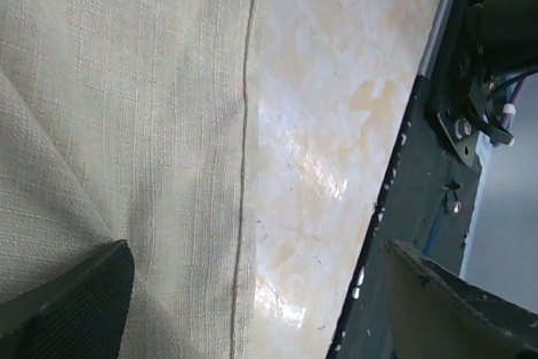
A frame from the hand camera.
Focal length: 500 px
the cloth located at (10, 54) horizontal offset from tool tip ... left 6 cm
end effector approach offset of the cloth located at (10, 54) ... 3 cm
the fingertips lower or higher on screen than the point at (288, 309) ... higher
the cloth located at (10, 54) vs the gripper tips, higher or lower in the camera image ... higher
